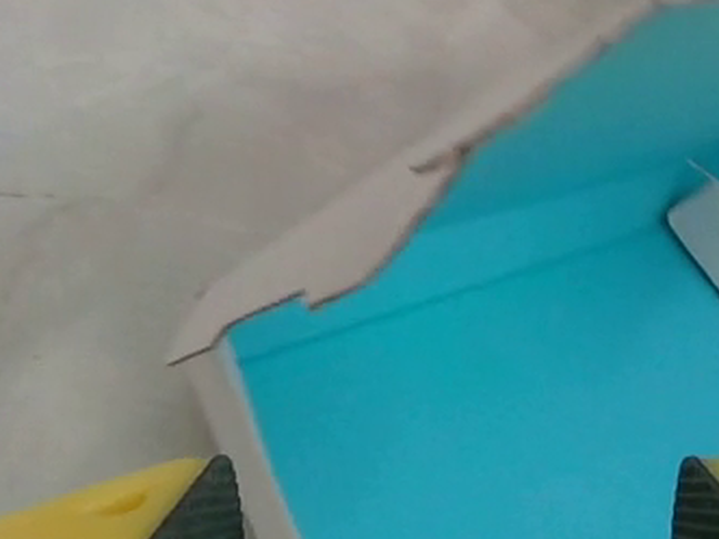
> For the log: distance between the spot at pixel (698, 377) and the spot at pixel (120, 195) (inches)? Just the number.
7.8
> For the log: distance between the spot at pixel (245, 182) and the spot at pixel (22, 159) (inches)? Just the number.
2.7
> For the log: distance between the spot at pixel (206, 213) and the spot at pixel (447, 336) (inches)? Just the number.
3.4
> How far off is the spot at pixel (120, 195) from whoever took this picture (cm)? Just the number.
27.5
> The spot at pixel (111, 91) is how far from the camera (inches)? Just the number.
11.7
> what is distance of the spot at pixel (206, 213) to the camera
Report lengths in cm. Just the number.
27.9
